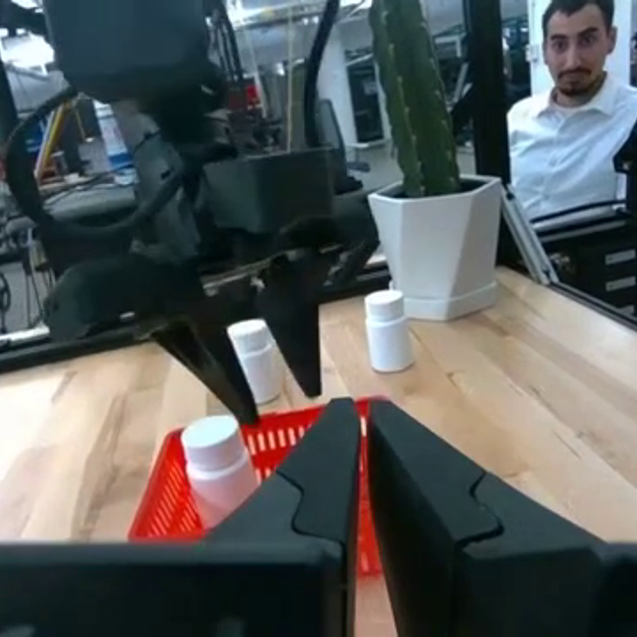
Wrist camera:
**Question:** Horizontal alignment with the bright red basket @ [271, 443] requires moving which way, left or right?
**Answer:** left

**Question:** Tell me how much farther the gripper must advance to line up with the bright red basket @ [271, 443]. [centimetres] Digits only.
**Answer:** 23.1

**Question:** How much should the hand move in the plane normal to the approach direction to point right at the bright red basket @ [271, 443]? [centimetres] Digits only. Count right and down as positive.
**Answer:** [-3.6, 14.7]

